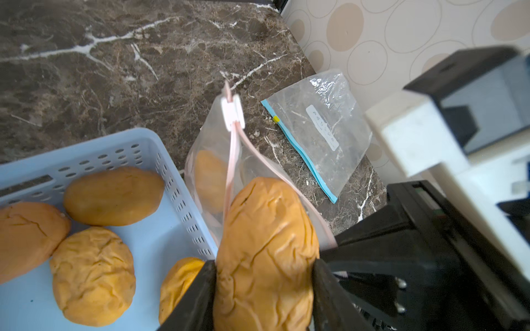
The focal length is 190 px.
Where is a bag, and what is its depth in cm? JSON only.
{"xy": [315, 112], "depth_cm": 48.6}
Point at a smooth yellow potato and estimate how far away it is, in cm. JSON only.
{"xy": [116, 197], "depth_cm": 19.1}
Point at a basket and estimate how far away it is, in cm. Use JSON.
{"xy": [170, 236], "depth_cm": 25.0}
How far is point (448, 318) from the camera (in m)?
0.099
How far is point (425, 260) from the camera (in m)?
0.092
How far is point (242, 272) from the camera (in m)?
0.076
